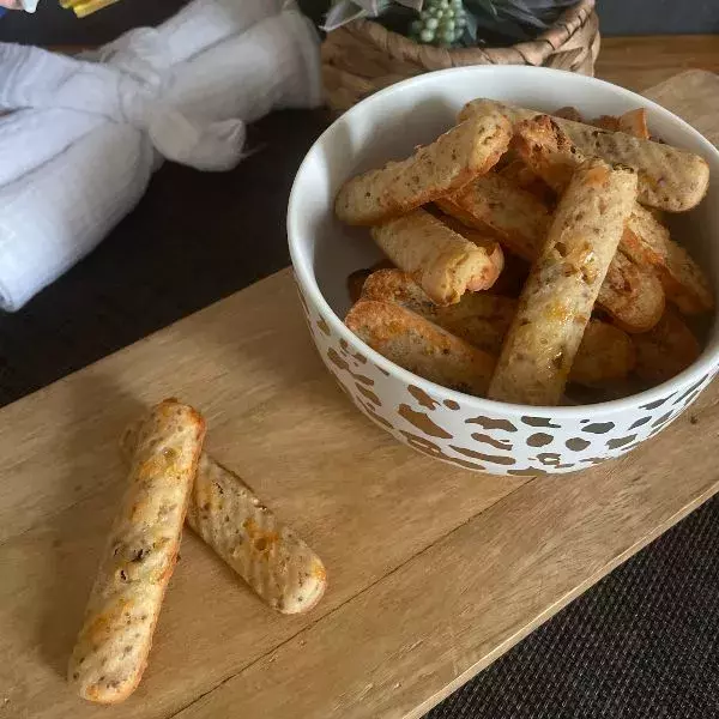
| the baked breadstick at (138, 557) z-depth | 41 cm |
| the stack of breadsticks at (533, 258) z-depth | 43 cm |
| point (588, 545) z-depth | 44 cm |
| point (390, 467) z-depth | 46 cm |
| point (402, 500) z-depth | 45 cm |
